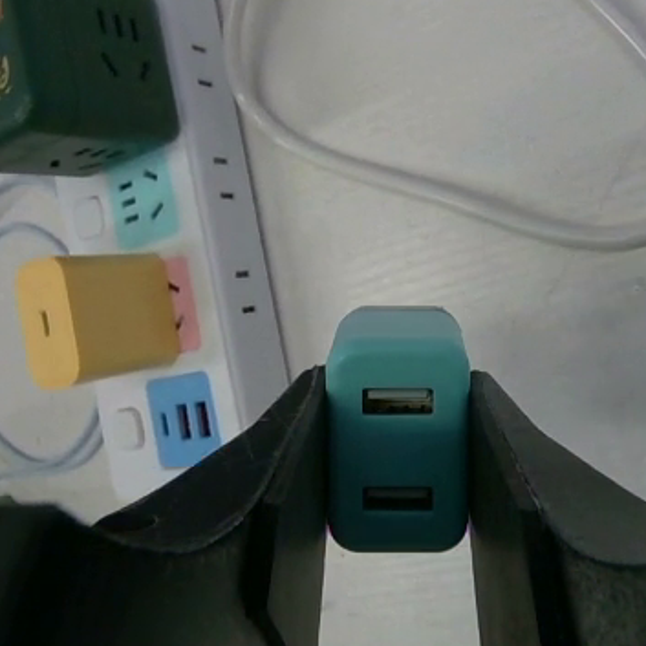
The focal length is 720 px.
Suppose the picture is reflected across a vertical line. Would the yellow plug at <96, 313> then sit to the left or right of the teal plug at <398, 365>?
Right.
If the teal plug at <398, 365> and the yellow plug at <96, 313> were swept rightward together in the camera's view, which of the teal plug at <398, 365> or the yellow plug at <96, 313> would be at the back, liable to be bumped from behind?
The yellow plug.
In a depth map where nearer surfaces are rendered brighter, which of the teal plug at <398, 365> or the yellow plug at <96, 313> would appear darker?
The yellow plug.
